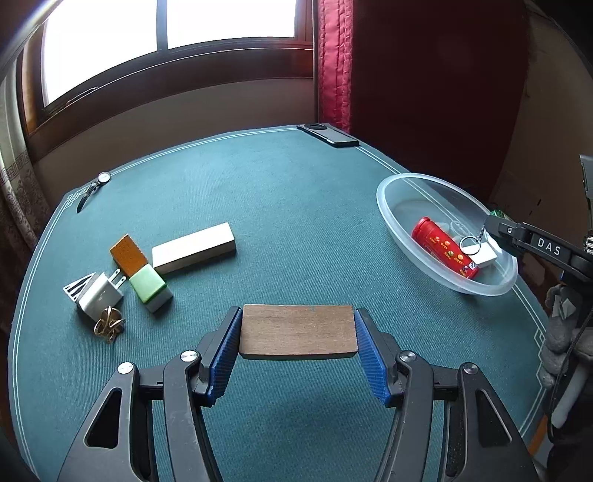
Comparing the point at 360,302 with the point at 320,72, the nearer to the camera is the point at 360,302.
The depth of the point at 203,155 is 0.40 m.
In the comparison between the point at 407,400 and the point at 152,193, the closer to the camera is the point at 407,400.
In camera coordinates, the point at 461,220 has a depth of 0.30 m.
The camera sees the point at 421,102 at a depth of 0.53 m.
